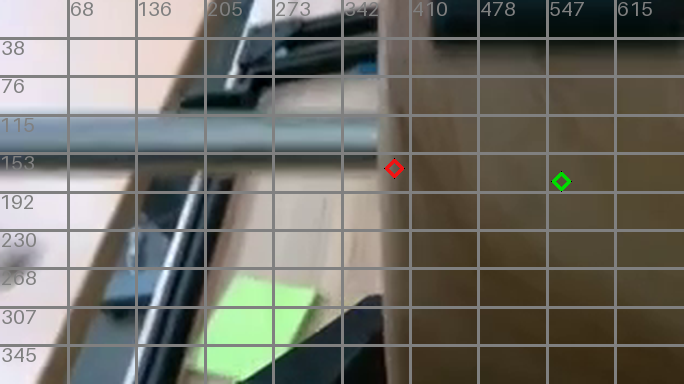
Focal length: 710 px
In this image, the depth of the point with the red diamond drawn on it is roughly 6 centimeters.
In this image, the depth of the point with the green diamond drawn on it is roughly 6 centimeters.
